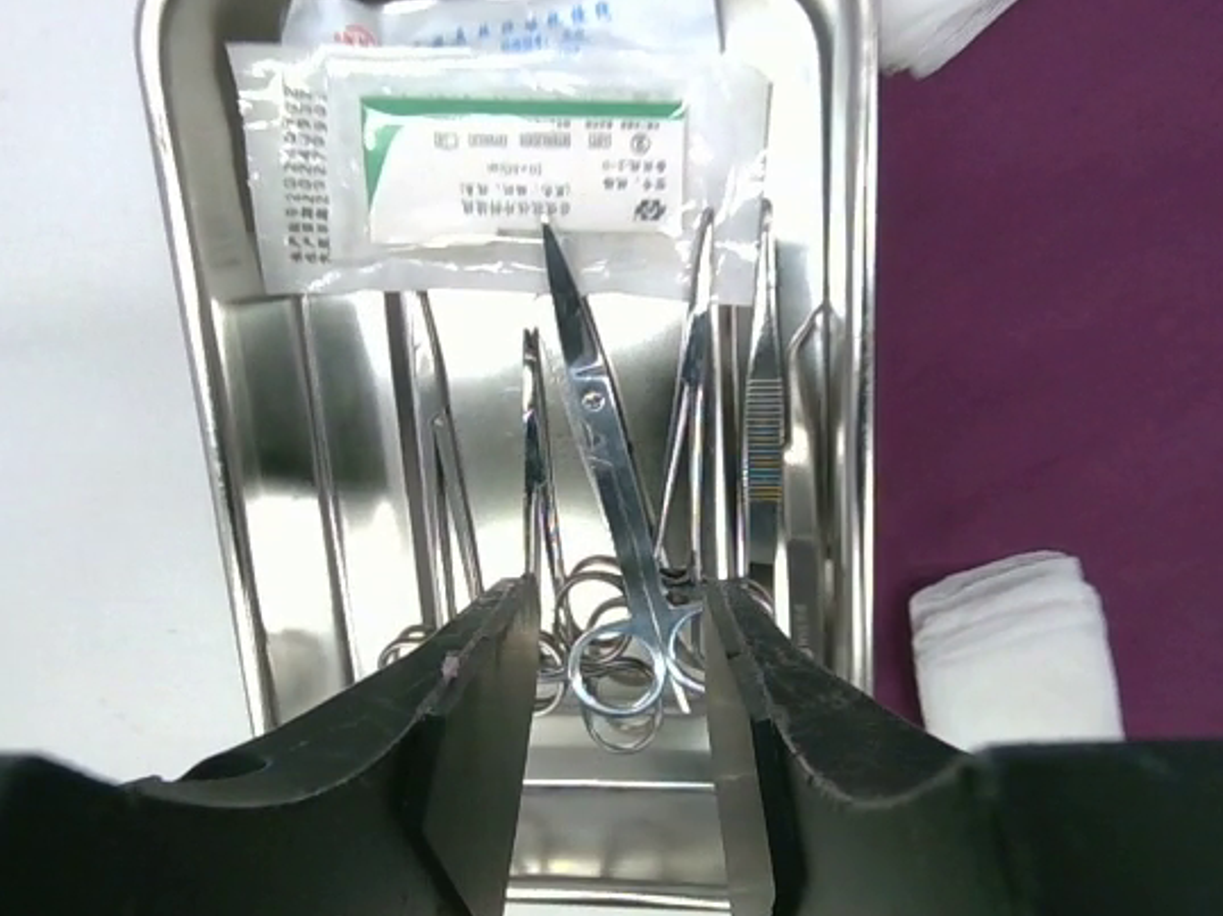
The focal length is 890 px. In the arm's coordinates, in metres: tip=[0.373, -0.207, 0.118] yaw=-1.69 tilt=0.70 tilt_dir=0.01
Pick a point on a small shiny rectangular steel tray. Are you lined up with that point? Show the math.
Small shiny rectangular steel tray: pixel (294, 371)
Going straight down, the gripper lands at: (668, 488)
Offset right in the picture ≈ -0.106 m
Offset up in the picture ≈ 0.033 m
Picture right, in the arm's axes = (cos(yaw), sin(yaw)) = (cos(-1.69), sin(-1.69)) = (-0.119, -0.993)
Picture up, in the arm's axes = (-sin(yaw), cos(yaw)) = (0.993, -0.119)
Move = offset right * picture right + offset up * picture up = -0.106 * (-0.119, -0.993) + 0.033 * (0.993, -0.119) = (0.045, 0.101) m
Target = tip + move = (0.373, -0.207) + (0.045, 0.101) = (0.418, -0.106) m
Distance to move = sqrt(0.045^2 + 0.101^2) = 0.111 m
Lined up (within 0.02 m)? 0.111 >= 0.02, so no
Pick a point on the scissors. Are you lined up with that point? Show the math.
Scissors: pixel (658, 621)
Going straight down, the gripper lands at: (668, 488)
Offset right in the picture ≈ -0.004 m
Offset up in the picture ≈ -0.038 m
Picture right, in the arm's axes = (cos(yaw), sin(yaw)) = (cos(-1.69), sin(-1.69)) = (-0.119, -0.993)
Picture up, in the arm's axes = (-sin(yaw), cos(yaw)) = (0.993, -0.119)
Move = offset right * picture right + offset up * picture up = -0.004 * (-0.119, -0.993) + (-0.038) * (0.993, -0.119) = (-0.037, 0.008) m
Target = tip + move = (0.373, -0.207) + (-0.037, 0.008) = (0.336, -0.199) m
Distance to move = sqrt((-0.037)^2 + 0.008^2) = 0.038 m
Lined up (within 0.02 m)? 0.038 >= 0.02, so no
